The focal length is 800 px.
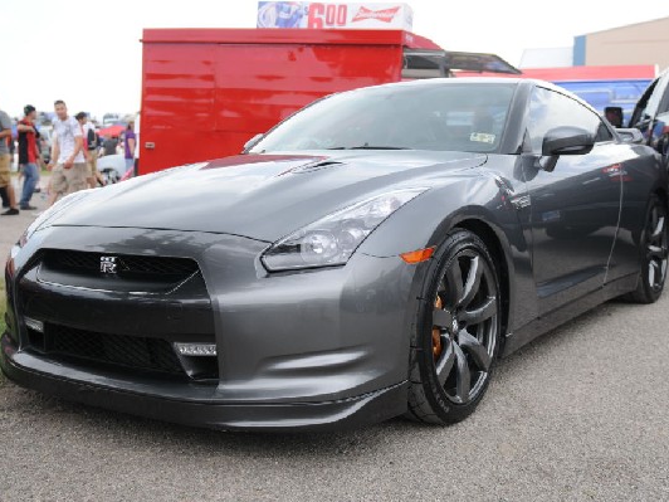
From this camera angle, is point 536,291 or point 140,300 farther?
point 536,291

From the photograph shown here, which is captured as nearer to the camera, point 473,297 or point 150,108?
point 473,297

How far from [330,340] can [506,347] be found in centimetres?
115

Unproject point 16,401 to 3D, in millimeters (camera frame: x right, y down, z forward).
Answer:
(-1275, 606, 3203)

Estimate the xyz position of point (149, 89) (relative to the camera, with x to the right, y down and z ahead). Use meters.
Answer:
(-2.18, -1.89, 9.38)

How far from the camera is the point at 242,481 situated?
2.48 metres

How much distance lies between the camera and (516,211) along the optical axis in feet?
11.1

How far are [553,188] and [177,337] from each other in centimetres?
203

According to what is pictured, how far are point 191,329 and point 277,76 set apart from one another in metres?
6.89

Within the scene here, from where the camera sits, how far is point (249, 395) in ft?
8.24

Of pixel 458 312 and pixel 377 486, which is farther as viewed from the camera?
pixel 458 312

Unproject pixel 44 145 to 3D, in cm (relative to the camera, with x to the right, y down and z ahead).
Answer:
(-1102, -402, 3034)

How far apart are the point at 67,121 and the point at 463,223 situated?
33.0ft

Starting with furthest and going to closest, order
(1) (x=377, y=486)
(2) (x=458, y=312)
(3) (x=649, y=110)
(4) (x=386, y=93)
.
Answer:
(3) (x=649, y=110), (4) (x=386, y=93), (2) (x=458, y=312), (1) (x=377, y=486)

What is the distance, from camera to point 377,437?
2846 mm

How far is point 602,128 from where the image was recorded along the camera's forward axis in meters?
4.93

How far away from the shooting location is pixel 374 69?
29.2 ft

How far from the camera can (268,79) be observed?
906 centimetres

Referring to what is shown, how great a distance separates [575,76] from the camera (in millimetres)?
20295

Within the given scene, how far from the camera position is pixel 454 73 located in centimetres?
1289

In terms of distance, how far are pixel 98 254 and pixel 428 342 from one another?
1.17m

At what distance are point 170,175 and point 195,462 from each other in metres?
1.40

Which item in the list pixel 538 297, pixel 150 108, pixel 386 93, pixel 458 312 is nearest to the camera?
pixel 458 312
